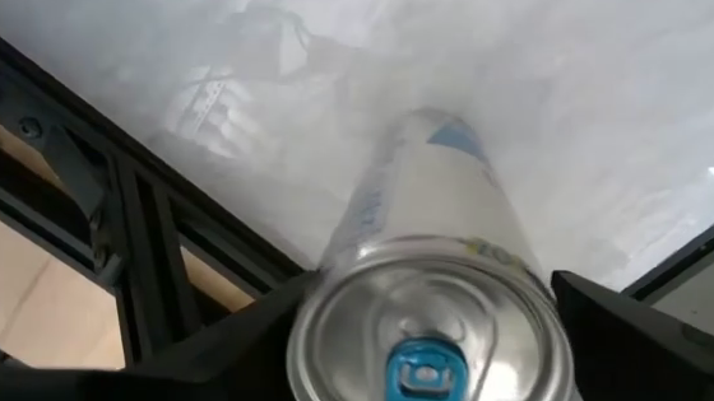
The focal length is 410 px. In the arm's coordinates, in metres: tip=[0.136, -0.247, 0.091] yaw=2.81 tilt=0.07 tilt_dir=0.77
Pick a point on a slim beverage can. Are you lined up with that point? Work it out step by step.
Slim beverage can: at (422, 299)
Spot straight below the gripper: (433, 287)
Offset right in the image ≈ -0.004 m
Offset up in the image ≈ 0.014 m (as if seen from straight overhead; perspective puts the point's pixel below the landing spot)
Image right, in the arm's axes = (cos(yaw), sin(yaw)) = (cos(2.81), sin(2.81)) = (-0.946, 0.326)
Image up, in the arm's axes = (-sin(yaw), cos(yaw)) = (-0.326, -0.946)
Move = offset right * image right + offset up * image up = -0.004 * (-0.946, 0.326) + 0.014 * (-0.326, -0.946) = (-0.001, -0.015) m
Goal = tip + move = (0.136, -0.247) + (-0.001, -0.015) = (0.135, -0.262) m
Length of the move = sqrt((-0.001)^2 + (-0.015)^2) = 0.015 m
Lined up (within 0.02 m)? 0.015 < 0.02, so yes
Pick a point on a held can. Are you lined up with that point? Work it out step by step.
Held can: at (422, 326)
Spot straight below the gripper: (433, 287)
Offset right in the image ≈ -0.004 m
Offset up in the image ≈ 0.009 m (as if seen from straight overhead; perspective puts the point's pixel below the landing spot)
Image right, in the arm's axes = (cos(yaw), sin(yaw)) = (cos(2.81), sin(2.81)) = (-0.946, 0.326)
Image up, in the arm's axes = (-sin(yaw), cos(yaw)) = (-0.326, -0.946)
Move = offset right * image right + offset up * image up = -0.004 * (-0.946, 0.326) + 0.009 * (-0.326, -0.946) = (0.001, -0.010) m
Goal = tip + move = (0.136, -0.247) + (0.001, -0.010) = (0.137, -0.257) m
Length of the move = sqrt(0.001^2 + (-0.010)^2) = 0.010 m
Lined up (within 0.02 m)? 0.010 < 0.02, so yes
